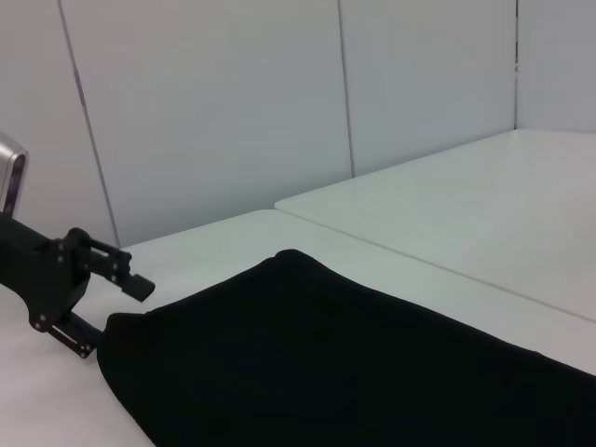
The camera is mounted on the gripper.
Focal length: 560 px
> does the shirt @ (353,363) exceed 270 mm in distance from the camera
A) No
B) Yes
B)
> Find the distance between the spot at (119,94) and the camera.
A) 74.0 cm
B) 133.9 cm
A)
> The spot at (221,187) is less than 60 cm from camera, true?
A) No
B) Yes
A)
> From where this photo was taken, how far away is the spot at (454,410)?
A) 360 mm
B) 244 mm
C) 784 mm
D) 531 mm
A)
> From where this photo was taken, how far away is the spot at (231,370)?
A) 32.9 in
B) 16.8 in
B)
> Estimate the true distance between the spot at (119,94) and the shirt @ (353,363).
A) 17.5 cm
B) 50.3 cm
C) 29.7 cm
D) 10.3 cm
B)
